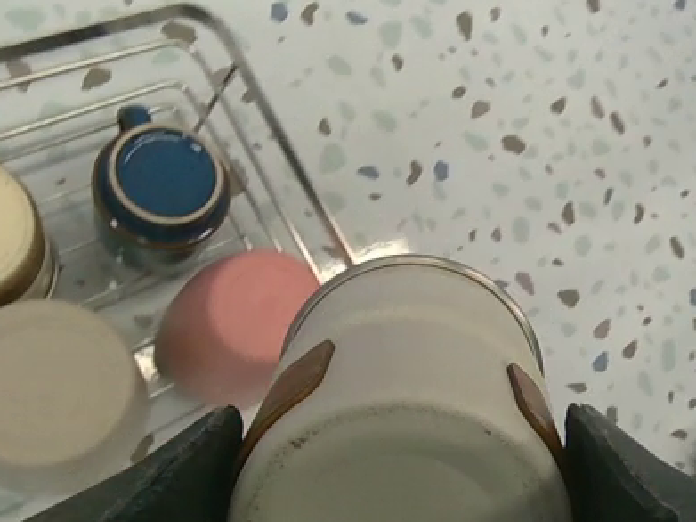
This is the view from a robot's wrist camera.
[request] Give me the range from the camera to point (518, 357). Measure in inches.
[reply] 5.8 in
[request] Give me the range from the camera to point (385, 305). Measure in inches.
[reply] 6.3 in
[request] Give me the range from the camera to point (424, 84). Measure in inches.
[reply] 20.7 in
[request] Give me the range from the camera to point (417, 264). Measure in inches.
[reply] 7.2 in
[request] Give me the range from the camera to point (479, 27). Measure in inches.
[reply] 21.9 in
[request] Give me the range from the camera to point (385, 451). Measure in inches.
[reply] 4.5 in
